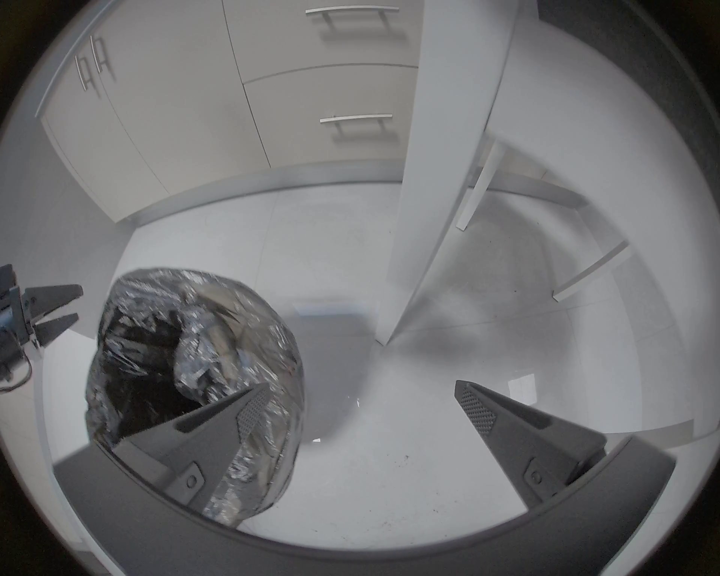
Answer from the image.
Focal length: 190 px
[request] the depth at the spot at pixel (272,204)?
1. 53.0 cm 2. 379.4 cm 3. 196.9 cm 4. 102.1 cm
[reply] 1.
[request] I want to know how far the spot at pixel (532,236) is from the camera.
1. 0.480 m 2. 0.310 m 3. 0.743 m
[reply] 1.
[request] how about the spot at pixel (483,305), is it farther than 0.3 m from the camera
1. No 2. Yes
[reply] 2.
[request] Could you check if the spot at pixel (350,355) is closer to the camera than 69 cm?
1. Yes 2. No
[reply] 1.
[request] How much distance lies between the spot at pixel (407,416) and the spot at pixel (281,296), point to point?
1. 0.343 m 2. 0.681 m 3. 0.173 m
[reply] 1.
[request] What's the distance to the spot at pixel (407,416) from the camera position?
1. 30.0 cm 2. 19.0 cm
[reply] 1.
